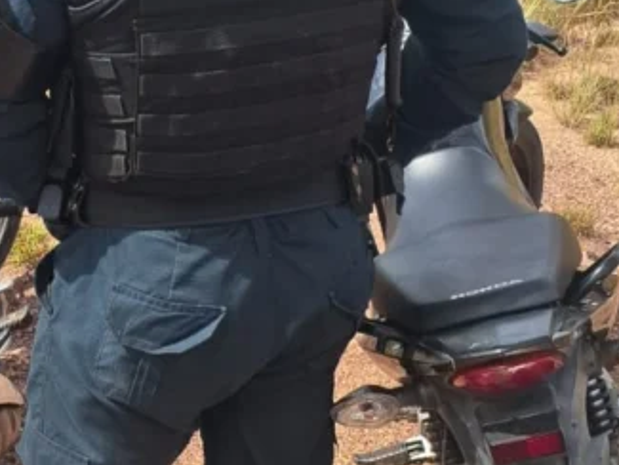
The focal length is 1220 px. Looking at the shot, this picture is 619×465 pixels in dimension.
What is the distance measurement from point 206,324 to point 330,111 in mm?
370

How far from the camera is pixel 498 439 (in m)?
2.06

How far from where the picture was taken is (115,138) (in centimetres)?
175

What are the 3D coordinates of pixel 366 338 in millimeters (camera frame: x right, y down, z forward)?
(100, 189, 2207)

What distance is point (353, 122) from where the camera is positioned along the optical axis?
1.91 meters

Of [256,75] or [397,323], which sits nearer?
[256,75]

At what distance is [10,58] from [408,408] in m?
0.98

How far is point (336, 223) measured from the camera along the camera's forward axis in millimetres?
1911

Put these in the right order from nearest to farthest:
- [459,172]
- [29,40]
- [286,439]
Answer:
[29,40] < [286,439] < [459,172]

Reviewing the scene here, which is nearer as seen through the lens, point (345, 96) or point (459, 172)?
point (345, 96)

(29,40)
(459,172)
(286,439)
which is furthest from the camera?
(459,172)

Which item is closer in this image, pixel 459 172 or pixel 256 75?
pixel 256 75

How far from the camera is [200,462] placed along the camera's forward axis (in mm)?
3278

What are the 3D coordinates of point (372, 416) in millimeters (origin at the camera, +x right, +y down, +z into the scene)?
(108, 321, 2152)

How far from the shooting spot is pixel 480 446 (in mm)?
2088

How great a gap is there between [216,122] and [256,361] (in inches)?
14.2

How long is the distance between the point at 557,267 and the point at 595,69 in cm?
358

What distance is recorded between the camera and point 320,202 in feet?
6.21

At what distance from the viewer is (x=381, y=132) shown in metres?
2.37

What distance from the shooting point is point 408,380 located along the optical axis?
2.23m

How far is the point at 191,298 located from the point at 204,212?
0.13 m

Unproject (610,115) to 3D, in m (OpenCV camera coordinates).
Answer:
(1.20, -0.47, 5.16)

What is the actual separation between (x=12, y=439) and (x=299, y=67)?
107cm
